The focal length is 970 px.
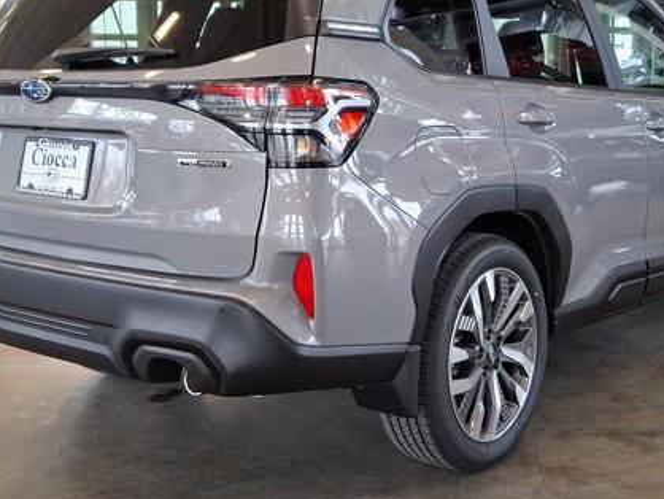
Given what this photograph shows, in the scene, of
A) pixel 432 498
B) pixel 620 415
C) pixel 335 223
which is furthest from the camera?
pixel 620 415

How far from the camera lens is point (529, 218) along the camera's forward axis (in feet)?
9.91

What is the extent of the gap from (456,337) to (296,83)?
94 centimetres

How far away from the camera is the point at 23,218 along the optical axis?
266cm

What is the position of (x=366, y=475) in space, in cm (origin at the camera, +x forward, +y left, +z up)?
(294, -10, -67)

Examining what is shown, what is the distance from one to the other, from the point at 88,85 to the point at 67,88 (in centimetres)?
8

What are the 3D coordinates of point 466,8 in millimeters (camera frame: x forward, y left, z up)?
(2902, -406, 728)

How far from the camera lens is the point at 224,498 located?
9.18 feet

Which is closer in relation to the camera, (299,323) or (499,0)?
(299,323)

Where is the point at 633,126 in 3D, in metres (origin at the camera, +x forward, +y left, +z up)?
(3.48, -1.09, 0.45)

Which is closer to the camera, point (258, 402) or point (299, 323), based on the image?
point (299, 323)

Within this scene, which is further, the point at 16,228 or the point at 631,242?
the point at 631,242

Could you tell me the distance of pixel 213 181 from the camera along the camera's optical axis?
2.33 metres

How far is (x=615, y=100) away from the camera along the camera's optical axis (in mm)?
3415

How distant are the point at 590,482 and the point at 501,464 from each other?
0.90ft

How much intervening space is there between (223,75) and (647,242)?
1989mm

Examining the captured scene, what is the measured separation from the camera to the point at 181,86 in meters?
2.35

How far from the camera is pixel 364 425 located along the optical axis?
11.0ft

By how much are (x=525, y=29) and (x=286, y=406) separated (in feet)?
5.10

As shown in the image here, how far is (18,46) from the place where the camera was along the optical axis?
113 inches

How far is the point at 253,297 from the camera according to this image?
2.31m

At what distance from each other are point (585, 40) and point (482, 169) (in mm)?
1009

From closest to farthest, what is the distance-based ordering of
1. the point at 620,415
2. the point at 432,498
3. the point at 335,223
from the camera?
the point at 335,223
the point at 432,498
the point at 620,415
